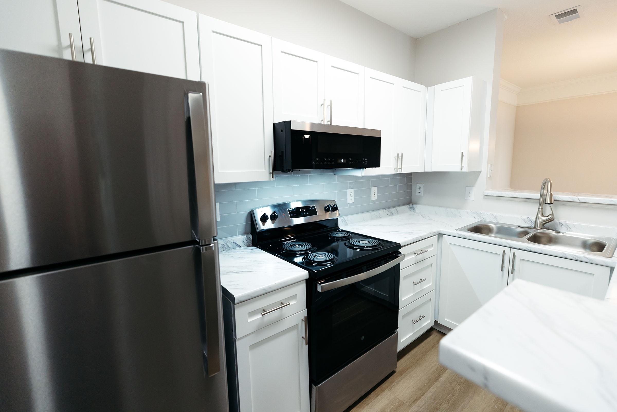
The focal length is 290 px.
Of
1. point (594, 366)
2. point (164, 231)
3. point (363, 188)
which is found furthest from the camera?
point (363, 188)

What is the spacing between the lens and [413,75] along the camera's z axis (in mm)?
3154

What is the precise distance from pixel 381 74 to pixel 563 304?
201 centimetres

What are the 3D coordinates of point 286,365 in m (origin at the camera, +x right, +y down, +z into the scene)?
(-0.11, 0.78, 1.42)

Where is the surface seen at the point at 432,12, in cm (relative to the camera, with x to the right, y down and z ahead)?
(110, -171, 255)

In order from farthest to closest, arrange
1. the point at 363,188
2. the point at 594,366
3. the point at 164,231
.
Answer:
the point at 363,188, the point at 164,231, the point at 594,366

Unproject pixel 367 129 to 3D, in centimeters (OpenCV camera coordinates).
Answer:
(41, -53, 200)

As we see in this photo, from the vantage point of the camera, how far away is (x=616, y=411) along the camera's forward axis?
37cm

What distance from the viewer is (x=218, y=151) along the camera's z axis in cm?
146

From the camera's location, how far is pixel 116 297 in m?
0.82

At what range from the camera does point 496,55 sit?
2.55 m

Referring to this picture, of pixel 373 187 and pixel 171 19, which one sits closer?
pixel 171 19

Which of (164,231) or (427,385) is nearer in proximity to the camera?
(164,231)

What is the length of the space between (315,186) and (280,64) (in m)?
0.94

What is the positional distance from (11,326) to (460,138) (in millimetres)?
2846

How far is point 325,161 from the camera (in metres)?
1.79

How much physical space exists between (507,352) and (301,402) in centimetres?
132

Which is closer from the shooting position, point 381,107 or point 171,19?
point 171,19

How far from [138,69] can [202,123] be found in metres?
0.57

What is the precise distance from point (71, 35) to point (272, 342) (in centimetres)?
147

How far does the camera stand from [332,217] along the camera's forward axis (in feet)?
7.49

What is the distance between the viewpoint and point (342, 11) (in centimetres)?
241

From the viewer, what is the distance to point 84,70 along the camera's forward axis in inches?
28.5
